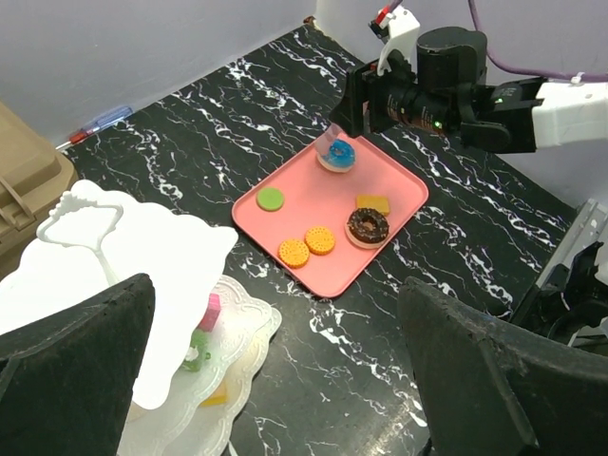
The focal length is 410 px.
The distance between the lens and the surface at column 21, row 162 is 390 mm.
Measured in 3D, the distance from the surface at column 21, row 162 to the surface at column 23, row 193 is 31 mm.
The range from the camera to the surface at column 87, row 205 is 227 mm.
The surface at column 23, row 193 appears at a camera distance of 399 mm.
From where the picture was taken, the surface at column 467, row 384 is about 97 mm away.
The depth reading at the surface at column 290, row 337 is 571 mm.
